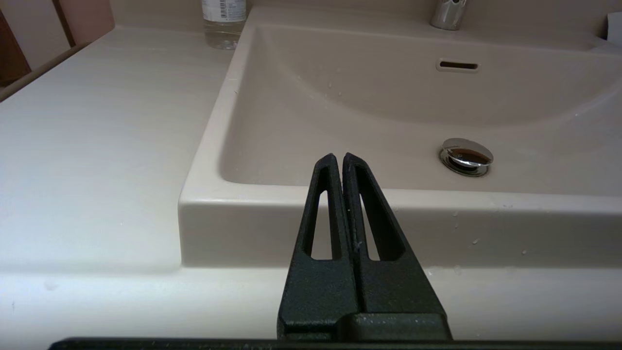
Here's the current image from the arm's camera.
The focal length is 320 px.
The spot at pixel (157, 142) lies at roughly 30.6 cm from the camera.
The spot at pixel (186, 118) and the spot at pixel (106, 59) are 19.8 cm apart.
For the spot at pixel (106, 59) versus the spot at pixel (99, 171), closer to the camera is the spot at pixel (99, 171).
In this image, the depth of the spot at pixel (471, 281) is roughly 21.1 cm.
